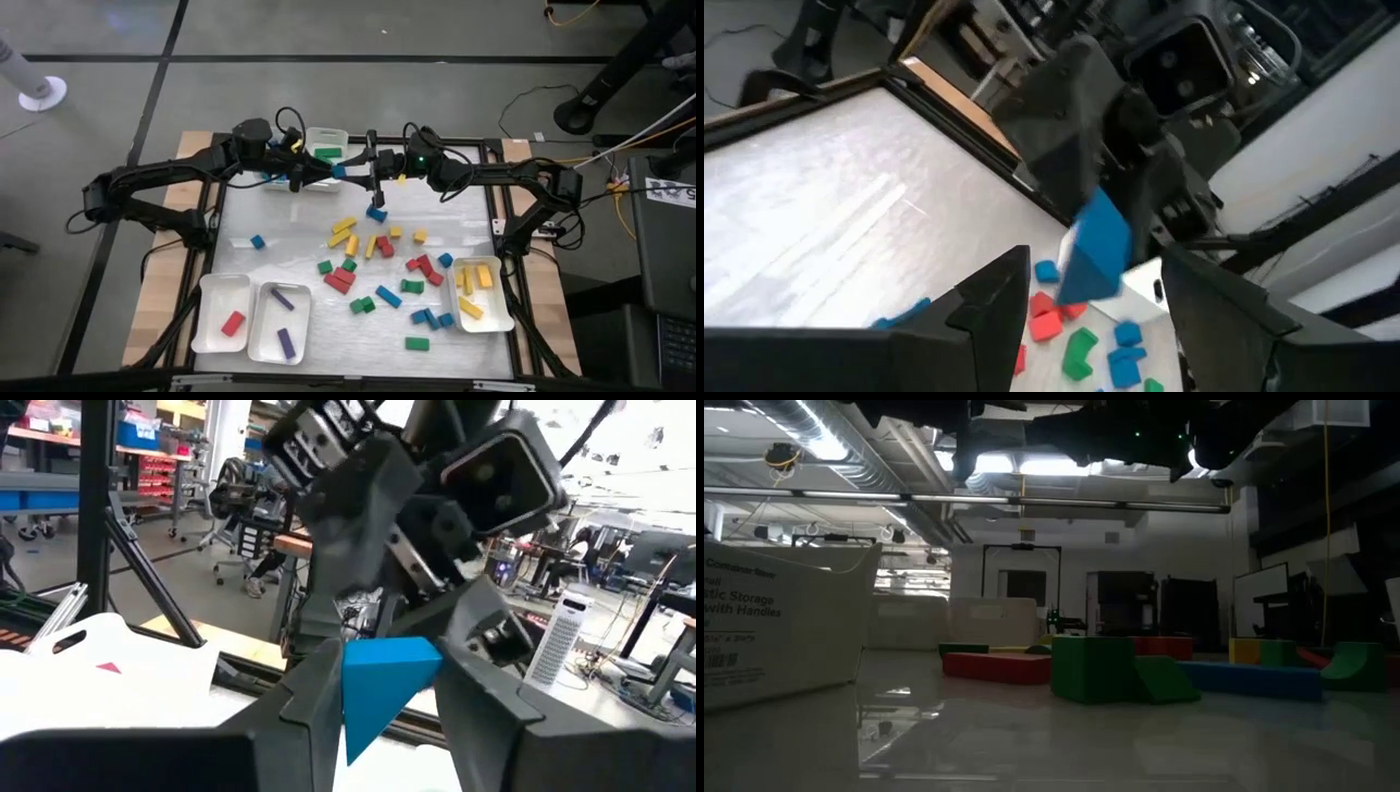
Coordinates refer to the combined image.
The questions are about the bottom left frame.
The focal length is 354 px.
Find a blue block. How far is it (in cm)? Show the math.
Location: (383, 685)
Edge pixels: (344, 658), (399, 713)
Size in pixels = √((399 - 344)² + (713 - 658)²) = 78 px
True size ≈ 2.1 cm
Depth = focal length · true size / size in pixels = 354 · 2.1 / 78 = 9.5 cm
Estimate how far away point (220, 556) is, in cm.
410.4
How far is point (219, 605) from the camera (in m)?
2.858
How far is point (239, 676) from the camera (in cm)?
57.5
